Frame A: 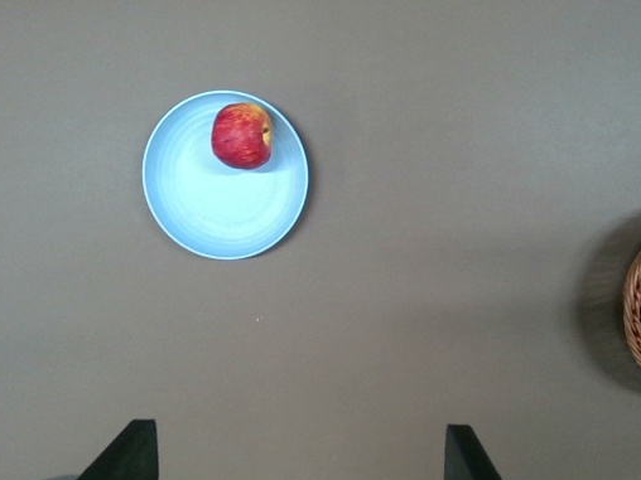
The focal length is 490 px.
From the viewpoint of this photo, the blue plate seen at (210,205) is 24.0 in away.
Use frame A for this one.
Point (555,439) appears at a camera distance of 24.5 in.
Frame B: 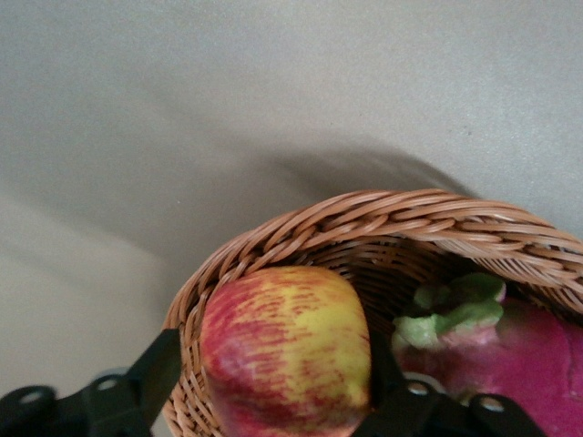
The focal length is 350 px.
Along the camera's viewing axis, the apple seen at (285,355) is 4.2 in out.
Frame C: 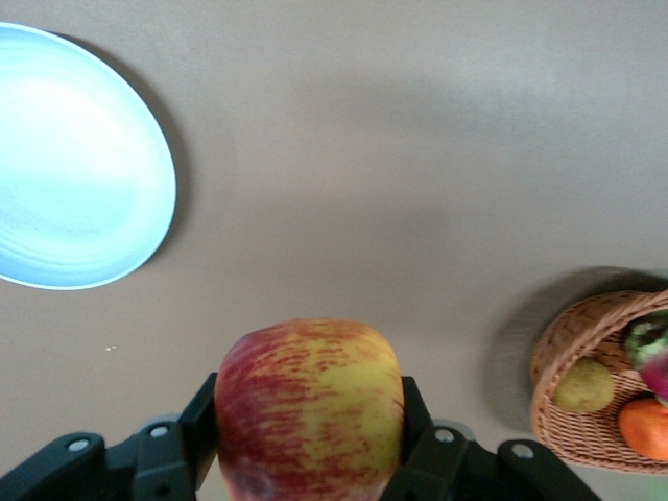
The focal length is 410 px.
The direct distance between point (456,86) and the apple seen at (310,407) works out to 12.3 in.
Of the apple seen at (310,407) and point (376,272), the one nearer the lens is the apple seen at (310,407).
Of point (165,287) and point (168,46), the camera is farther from point (165,287).
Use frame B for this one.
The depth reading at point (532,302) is 6.6 in.
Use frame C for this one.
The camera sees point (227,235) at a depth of 14.4 in.
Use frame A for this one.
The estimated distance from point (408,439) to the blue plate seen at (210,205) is 15.7 in.
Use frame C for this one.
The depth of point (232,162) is 13.4 in.
